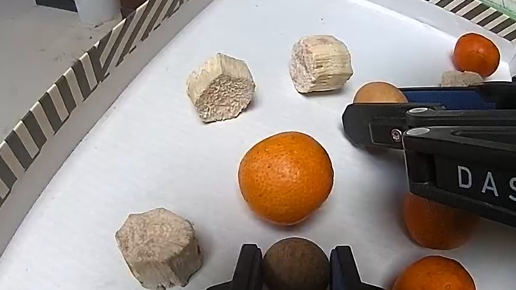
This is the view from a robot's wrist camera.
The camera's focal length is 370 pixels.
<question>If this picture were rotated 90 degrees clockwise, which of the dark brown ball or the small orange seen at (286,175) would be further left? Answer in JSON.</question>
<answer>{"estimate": "the dark brown ball"}</answer>
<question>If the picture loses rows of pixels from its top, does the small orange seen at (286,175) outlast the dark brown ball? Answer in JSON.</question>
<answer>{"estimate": "no"}</answer>
